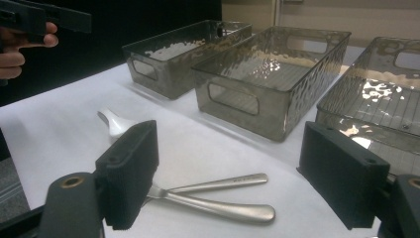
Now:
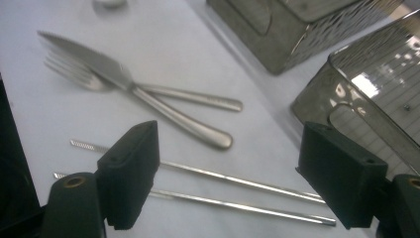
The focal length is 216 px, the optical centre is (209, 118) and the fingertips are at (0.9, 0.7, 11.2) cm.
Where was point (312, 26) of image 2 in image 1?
[291, 93]
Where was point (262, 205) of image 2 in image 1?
out of view
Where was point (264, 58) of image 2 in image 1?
[265, 132]
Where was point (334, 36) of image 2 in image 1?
[310, 97]
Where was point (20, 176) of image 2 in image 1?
out of view
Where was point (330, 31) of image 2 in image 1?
[305, 94]
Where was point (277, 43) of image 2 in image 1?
[271, 116]
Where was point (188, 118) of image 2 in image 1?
[224, 204]
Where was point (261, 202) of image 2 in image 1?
out of view
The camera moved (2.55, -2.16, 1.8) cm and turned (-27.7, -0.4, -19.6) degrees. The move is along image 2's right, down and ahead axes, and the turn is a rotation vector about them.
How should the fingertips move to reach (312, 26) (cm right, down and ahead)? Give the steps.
Same point in image 1: (291, 93)
Lens distortion: small
With the camera's turn undone = (291, 93) rotated by (27.7, 0.4, 19.6) degrees = (330, 11)
Disparity in x = 330 - 312 = 18 px
Pixels from centre = 330 - 209 = 121 px
Depth = (focal length × move right - pixels from centre × move ahead) / disparity = (216 × 2.55 - 121 × 1.8) / 18 = (550.8 - 217.8) / 18 = 333 / 18 = 18.5 cm
Right of the camera = (x - centre x) × depth / focal length = (312 - 209) × 18.5 / 216 = 8.8 cm
Down from the camera = (y - centre y) × depth / focal length = (26 - 118) × 18.5 / 216 = -7.9 cm
Offset = (right, down, depth) - fingertips = (8.8, -7.9, 18.5) - (0.9, 0.7, 11.2) = (7.9, -8.6, 7.3) cm
Is that point where the fingertips would close? no
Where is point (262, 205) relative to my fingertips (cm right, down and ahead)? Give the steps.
Same point in image 1: out of view, so can't triangulate
Depth ≈ 18.8 cm
Right of the camera = (x - centre x) × depth / focal length = (262 - 209) × 18.8 / 216 = 4.6 cm
Down from the camera = (y - centre y) × depth / focal length = (205 - 118) × 18.8 / 216 = 7.6 cm
Offset = (right, down, depth) - fingertips = (4.6, 7.6, 18.8) - (0.9, 0.7, 11.2) = (3.7, 6.9, 7.6) cm
Is that point where the fingertips would close? no
